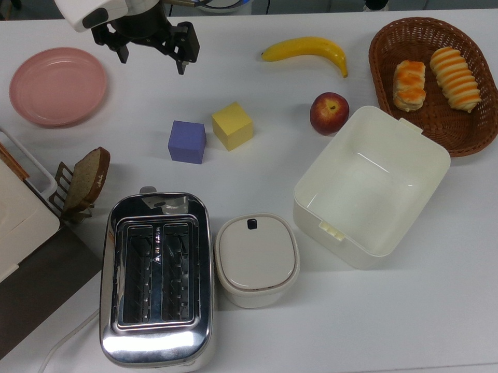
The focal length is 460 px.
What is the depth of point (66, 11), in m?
0.528
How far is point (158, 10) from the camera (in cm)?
58.8
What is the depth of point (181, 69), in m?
0.712
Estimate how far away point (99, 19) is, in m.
0.543
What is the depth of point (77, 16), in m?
0.525
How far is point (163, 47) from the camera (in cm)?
65.6
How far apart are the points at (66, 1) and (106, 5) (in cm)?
4.7
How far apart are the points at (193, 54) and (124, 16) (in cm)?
12.3
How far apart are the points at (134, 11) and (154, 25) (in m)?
0.050
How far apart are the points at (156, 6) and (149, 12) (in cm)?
1.3
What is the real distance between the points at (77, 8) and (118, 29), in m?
0.080
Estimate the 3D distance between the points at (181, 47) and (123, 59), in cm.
10.3
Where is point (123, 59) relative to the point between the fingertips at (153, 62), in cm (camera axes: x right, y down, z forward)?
-4.5, -0.2, -1.0
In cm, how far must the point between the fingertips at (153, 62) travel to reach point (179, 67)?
5.3
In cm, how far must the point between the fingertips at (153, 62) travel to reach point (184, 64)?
5.9
